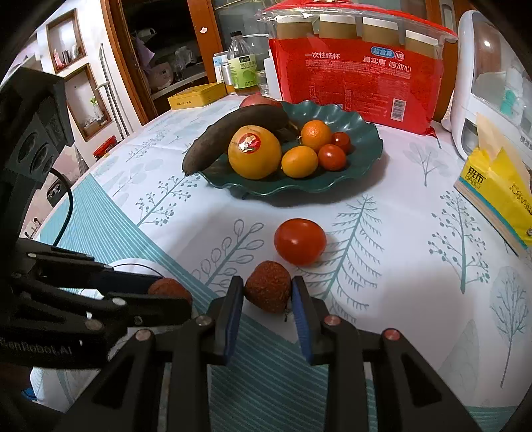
The physical width of the sticker @ (250, 143) comes out to 2 cm.
Width-wise, the red tomato @ (300, 240) comes in at 3 cm.
Looking at the apple @ (253, 99) and the red tomato @ (300, 240), what sits nearer the lens is the red tomato.
